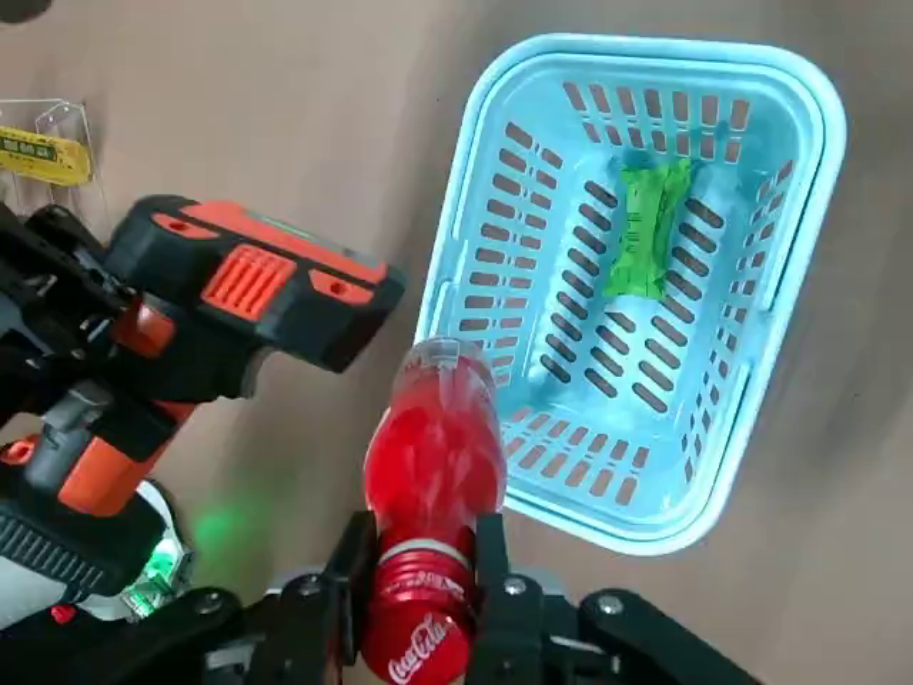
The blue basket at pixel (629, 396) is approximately 9.2 in in width.
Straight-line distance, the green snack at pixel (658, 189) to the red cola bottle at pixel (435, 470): 15.5 in.
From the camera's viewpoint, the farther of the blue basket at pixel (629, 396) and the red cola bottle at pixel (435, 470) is the blue basket.
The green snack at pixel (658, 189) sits 18.5 in from the camera.
